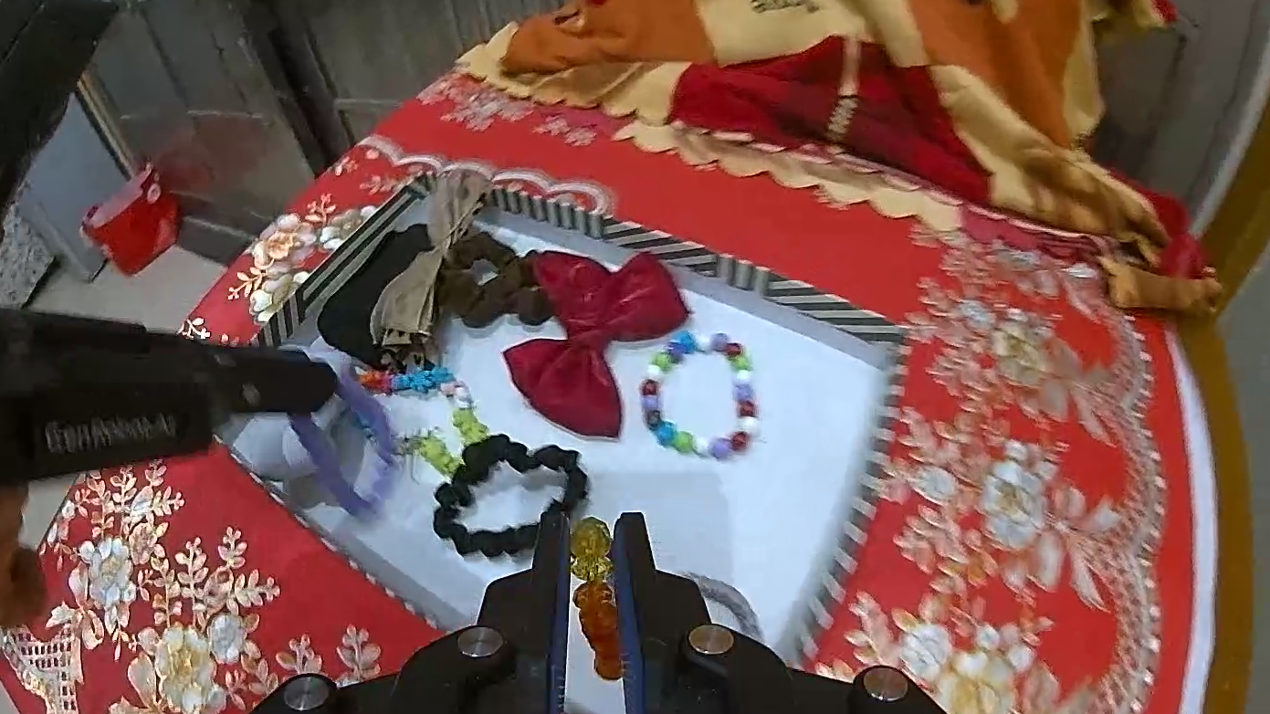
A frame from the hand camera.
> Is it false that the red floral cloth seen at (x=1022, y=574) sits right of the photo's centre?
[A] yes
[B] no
[B]
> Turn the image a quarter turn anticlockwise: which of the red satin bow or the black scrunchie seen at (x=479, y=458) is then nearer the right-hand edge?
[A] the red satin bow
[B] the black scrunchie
[B]
